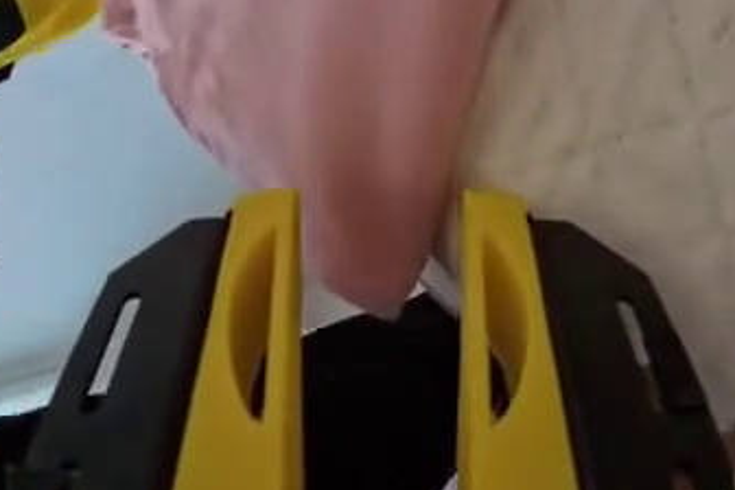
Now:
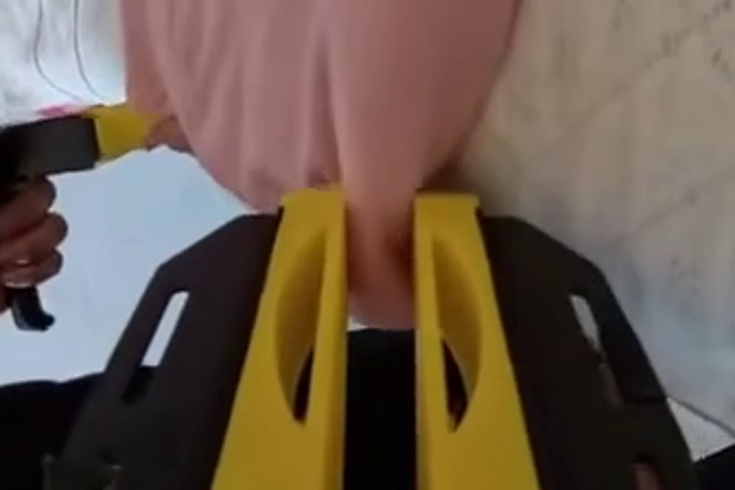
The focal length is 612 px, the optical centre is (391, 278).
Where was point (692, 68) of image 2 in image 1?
[576, 171]
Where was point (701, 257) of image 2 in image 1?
hidden
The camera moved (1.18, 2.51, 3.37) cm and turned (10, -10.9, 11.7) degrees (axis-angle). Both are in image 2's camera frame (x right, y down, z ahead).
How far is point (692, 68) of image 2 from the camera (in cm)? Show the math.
Same point in image 1: (576, 171)
Lens distortion: too large to triangulate
Depth ≈ 9.8 cm
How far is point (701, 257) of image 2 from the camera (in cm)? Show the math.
Same point in image 1: hidden, so can't triangulate
Depth ≈ 11.4 cm
